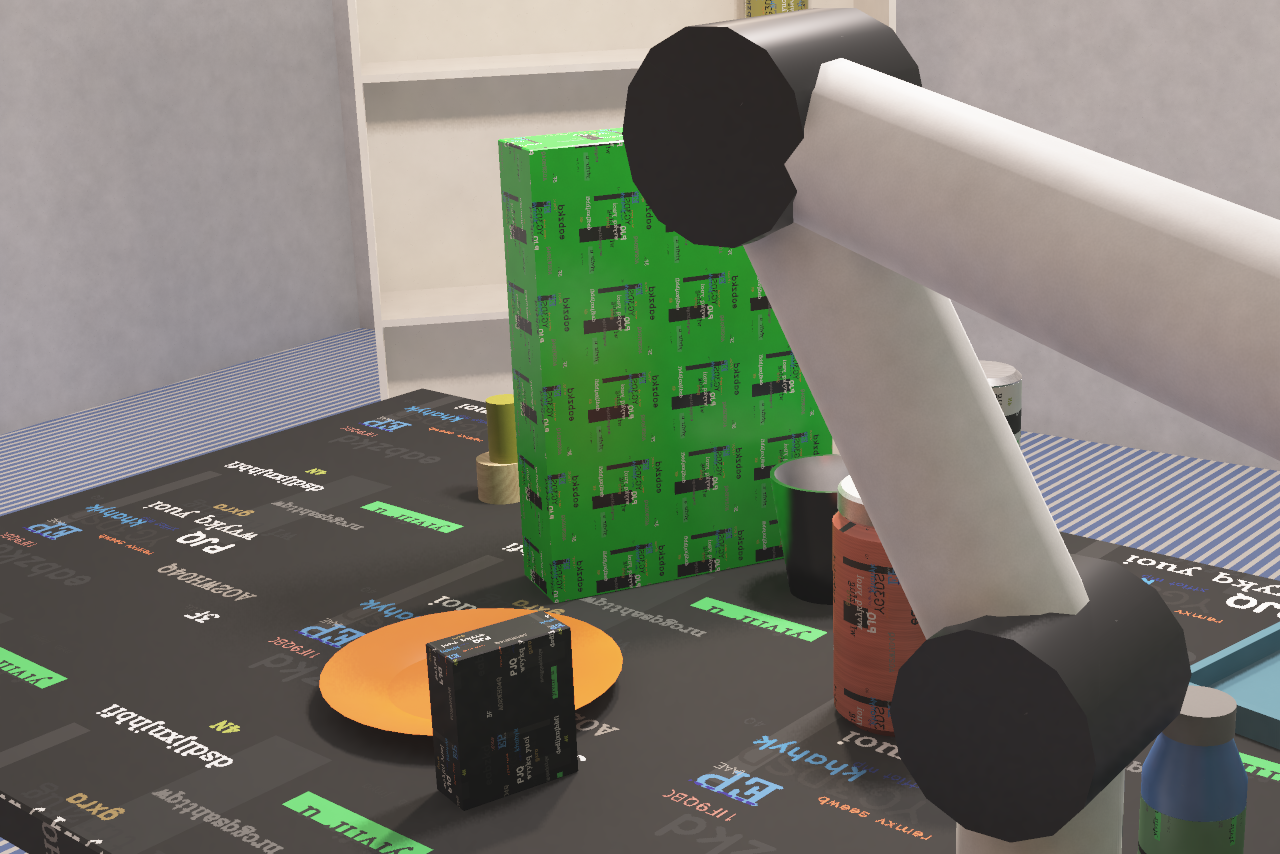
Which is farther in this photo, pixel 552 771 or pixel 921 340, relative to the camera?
pixel 552 771

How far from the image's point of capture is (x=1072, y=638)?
65.5 centimetres

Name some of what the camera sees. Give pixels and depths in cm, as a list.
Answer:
- box [502, 708]: 89.6 cm

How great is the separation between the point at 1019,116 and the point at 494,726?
10.180ft

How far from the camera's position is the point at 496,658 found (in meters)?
0.887

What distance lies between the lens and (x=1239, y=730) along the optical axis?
0.944 m

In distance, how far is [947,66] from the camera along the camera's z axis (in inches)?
150.92

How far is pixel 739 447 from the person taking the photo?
1.177m

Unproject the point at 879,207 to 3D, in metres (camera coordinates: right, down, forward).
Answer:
(0.082, -0.075, 0.612)

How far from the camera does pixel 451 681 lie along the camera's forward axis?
878 mm

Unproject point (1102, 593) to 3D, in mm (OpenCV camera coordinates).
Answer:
(178, 64, 688)

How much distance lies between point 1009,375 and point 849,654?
0.269 metres

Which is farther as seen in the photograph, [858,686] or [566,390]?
[566,390]

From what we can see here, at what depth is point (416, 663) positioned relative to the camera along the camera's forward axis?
1.062 m

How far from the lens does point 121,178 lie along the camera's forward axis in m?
4.402

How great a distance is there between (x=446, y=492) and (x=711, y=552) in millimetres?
272

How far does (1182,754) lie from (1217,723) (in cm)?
2.0

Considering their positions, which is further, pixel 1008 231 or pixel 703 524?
pixel 703 524
